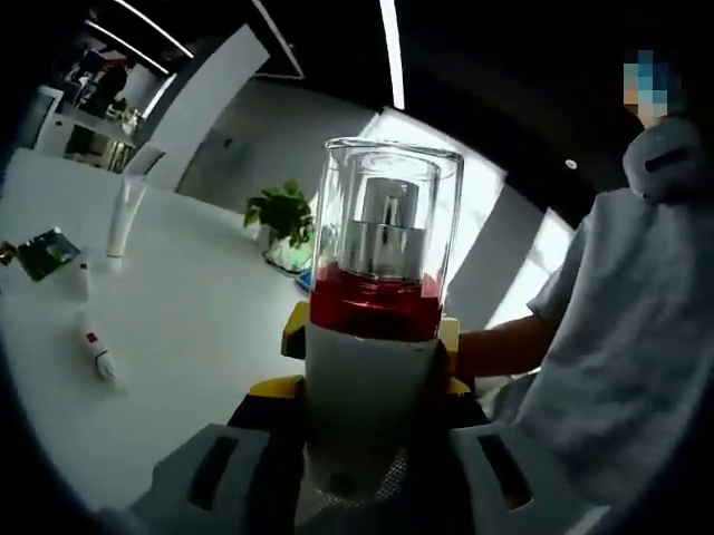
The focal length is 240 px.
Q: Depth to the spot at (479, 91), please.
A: 1.69 m
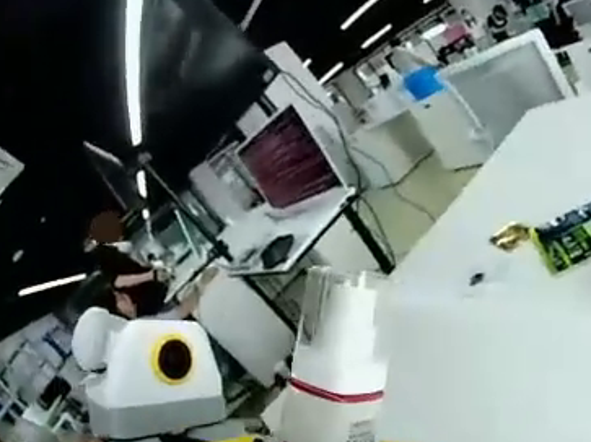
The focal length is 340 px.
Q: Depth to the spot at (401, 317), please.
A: 0.48 m
